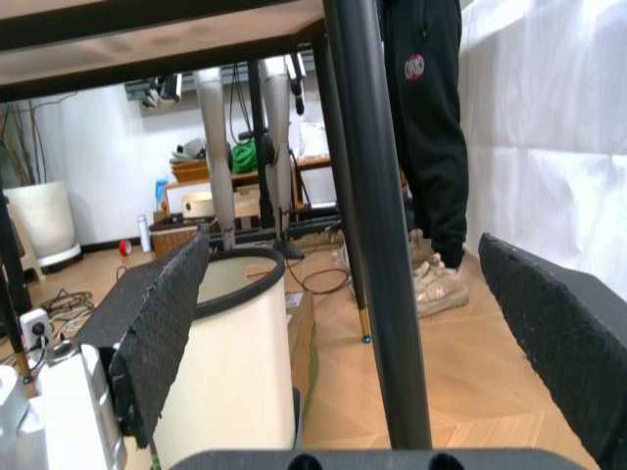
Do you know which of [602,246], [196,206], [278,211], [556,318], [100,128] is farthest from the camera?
[100,128]

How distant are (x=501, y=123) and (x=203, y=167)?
1.88 meters

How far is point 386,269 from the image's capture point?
309 millimetres

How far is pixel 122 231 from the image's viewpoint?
2.70m

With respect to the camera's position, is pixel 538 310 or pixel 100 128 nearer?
pixel 538 310

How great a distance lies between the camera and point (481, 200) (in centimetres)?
133.2

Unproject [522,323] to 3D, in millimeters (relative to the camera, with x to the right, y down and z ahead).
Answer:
(59, 19, 89)

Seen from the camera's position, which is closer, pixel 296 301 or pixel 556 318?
pixel 556 318

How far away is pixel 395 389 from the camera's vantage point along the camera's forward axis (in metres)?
0.32

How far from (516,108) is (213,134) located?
41.79 inches

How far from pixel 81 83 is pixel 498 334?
4.723 feet

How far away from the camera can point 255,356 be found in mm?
372

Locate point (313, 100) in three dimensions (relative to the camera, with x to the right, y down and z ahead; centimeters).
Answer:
(1.4, -78.9, 247.2)

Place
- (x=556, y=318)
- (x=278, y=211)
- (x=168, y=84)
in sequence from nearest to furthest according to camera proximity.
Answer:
(x=556, y=318), (x=168, y=84), (x=278, y=211)

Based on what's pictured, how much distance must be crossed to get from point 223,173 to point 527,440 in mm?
1068

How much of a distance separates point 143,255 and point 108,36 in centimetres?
205.0

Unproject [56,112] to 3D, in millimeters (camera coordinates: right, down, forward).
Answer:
(-2074, -745, 2534)

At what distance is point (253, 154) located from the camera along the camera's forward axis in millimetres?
2245

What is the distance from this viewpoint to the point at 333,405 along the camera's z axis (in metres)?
0.86

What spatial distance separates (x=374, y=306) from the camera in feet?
1.04

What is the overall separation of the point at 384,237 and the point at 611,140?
0.81 meters

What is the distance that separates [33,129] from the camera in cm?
248.3

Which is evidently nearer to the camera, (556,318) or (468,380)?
(556,318)
